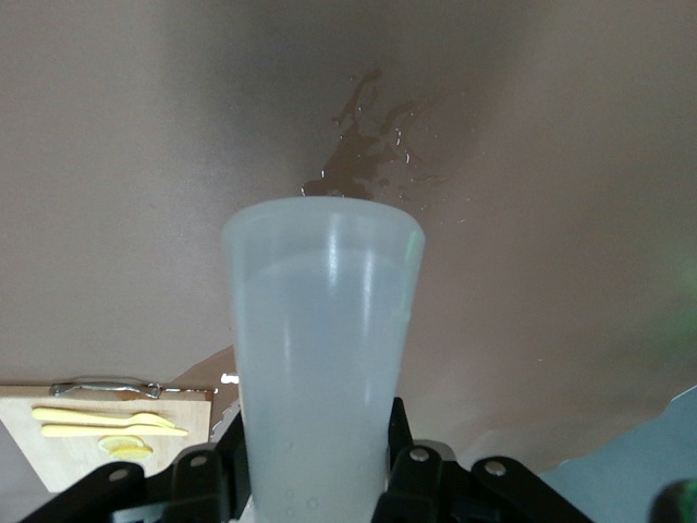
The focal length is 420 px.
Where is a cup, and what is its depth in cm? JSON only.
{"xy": [322, 269], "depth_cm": 12.3}
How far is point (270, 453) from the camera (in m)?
0.127
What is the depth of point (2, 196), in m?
0.303
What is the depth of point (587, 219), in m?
0.395
